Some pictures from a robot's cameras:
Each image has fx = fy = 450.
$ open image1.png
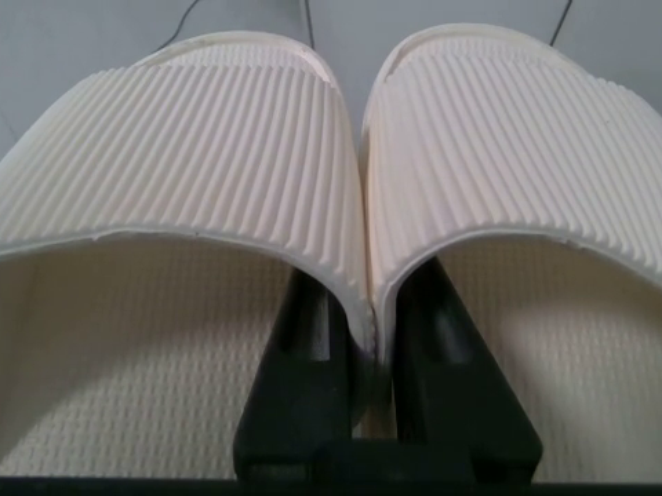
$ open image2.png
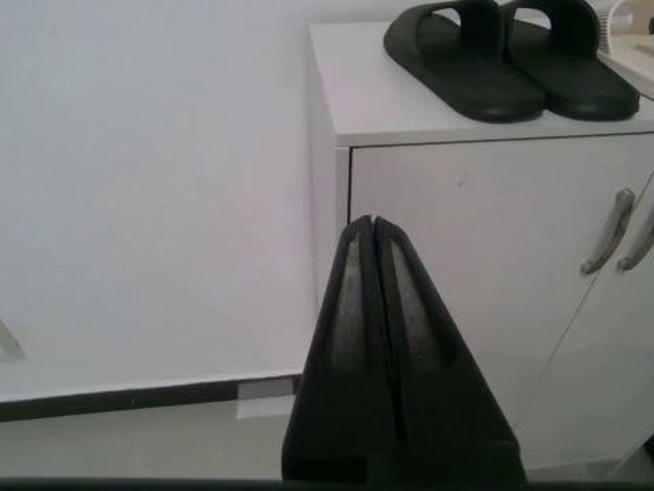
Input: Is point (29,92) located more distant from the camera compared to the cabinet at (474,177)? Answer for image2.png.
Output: yes
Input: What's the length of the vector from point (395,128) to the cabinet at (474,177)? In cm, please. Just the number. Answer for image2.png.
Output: 8.5
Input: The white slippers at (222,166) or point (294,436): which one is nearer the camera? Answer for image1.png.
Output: point (294,436)
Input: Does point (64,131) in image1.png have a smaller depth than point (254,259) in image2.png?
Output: yes
